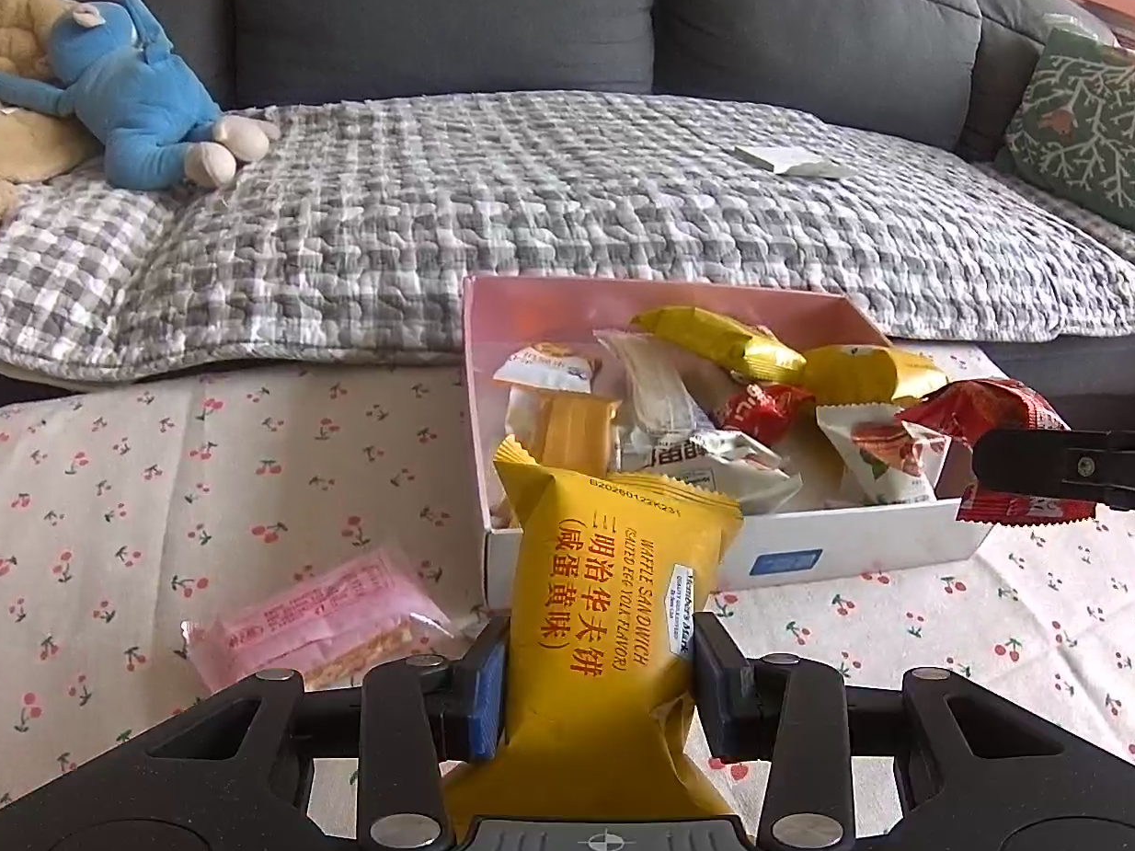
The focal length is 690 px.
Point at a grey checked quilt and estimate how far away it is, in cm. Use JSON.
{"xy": [343, 246], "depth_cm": 40.2}
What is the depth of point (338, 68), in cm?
67.9
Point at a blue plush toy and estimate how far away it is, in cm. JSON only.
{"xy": [129, 88], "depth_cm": 47.1}
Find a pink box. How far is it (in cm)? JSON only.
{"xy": [793, 545], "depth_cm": 27.7}
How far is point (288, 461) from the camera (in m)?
0.327
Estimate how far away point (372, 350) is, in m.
0.384
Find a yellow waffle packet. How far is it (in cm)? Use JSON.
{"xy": [742, 350], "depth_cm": 32.6}
